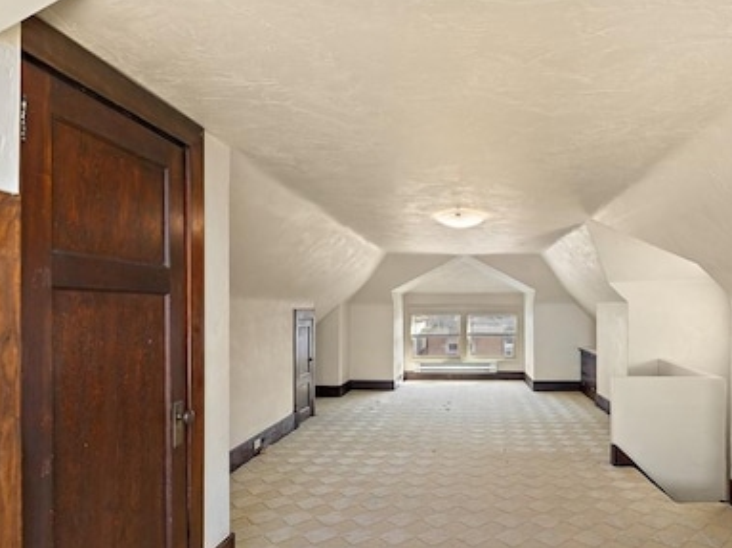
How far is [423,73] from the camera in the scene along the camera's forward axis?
1687mm

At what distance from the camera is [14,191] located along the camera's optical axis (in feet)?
4.94

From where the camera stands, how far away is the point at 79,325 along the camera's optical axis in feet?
5.68

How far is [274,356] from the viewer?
5341 millimetres

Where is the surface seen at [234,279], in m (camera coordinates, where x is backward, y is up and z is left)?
(-4.31, -0.08, 1.04)

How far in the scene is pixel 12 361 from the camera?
1469 mm

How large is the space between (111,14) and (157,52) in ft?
0.67

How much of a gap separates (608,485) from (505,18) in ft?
11.0

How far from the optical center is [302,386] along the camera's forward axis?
6070 millimetres

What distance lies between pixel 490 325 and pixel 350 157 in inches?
305

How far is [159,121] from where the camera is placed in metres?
2.11

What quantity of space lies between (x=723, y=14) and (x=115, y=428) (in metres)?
2.32

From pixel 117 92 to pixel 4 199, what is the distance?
604 millimetres

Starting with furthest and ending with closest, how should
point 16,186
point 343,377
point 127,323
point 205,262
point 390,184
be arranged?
point 343,377 → point 390,184 → point 205,262 → point 127,323 → point 16,186

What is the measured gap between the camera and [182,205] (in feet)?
7.49

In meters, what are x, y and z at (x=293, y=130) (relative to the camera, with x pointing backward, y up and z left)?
(-2.34, 0.64, 0.29)

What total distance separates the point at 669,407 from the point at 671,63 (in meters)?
2.89

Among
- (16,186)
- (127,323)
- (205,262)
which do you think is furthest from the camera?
(205,262)

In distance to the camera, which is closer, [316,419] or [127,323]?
[127,323]

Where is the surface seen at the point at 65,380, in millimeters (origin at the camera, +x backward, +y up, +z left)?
(-1670, -348, 901)

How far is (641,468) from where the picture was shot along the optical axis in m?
3.45

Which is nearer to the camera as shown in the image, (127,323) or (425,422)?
(127,323)

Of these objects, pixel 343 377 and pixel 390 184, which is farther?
pixel 343 377
